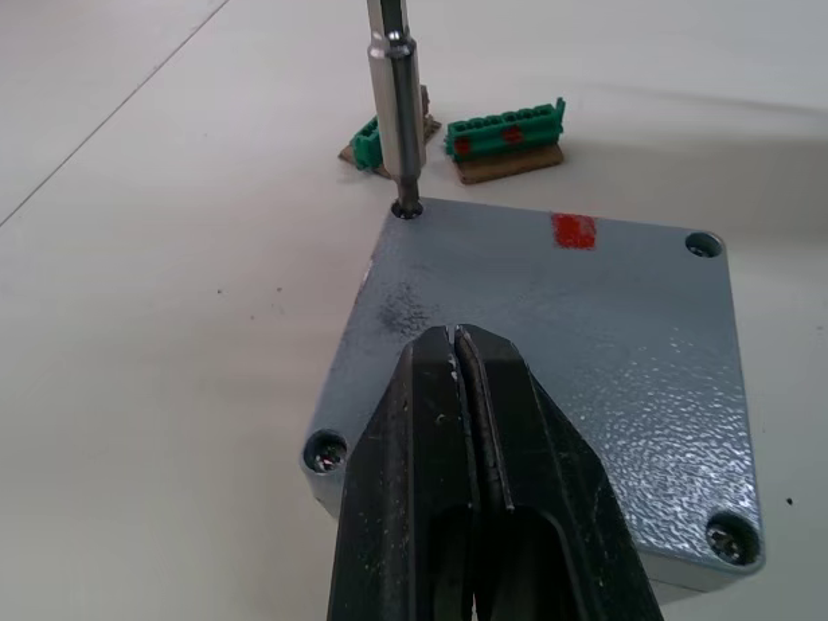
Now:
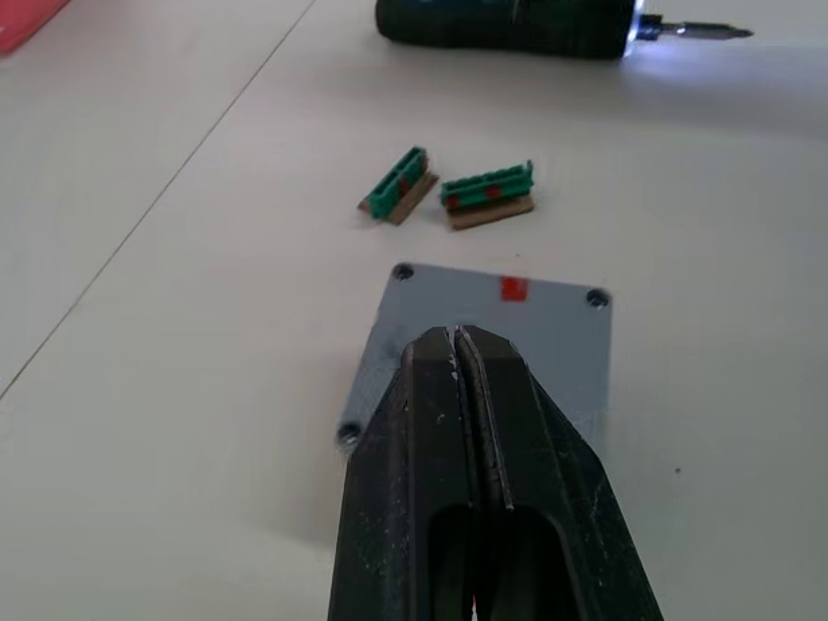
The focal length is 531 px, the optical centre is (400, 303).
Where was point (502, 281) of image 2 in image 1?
[555, 221]
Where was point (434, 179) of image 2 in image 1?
[436, 126]
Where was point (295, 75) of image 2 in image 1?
[263, 14]
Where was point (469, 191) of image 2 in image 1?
[484, 134]
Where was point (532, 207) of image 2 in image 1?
[562, 159]
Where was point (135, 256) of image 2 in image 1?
[46, 216]
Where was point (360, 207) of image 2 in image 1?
[342, 157]
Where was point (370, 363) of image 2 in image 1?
[361, 342]
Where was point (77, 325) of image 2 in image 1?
out of view
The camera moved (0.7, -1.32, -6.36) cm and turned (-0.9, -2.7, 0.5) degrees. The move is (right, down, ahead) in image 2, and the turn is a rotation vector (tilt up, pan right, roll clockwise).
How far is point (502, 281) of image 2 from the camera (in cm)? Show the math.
Same point in image 1: (555, 221)
Lens distortion: small
With the camera's turn undone = (555, 221) rotated by (0.9, 2.7, -0.5) degrees = (582, 210)
Disparity in x = 582 - 502 = 80 px
Pixels from centre = 582 - 400 = 182 px
Depth = (focal length * move right - pixels from centre * move ahead) / disparity = (531 * 0.7 - 182 * (-6.36)) / 80 = (371.7 - (-1157.52)) / 80 = 1529.22 / 80 = 19.1 cm
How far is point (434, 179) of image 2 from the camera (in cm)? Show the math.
Same point in image 1: (436, 126)
Lens distortion: small
With the camera's turn undone = (436, 126) rotated by (0.9, 2.7, -0.5) degrees = (460, 115)
Disparity in y = 115 - 179 = -64 px
Pixels from centre = 115 - 303 = -188 px
Depth = (focal length * move down - pixels from centre * move ahead) / disparity = (531 * (-1.32) - (-188) * (-6.36)) / (-64) = (-700.92 - 1195.68) / (-64) = -1896.6 / (-64) = 29.6 cm
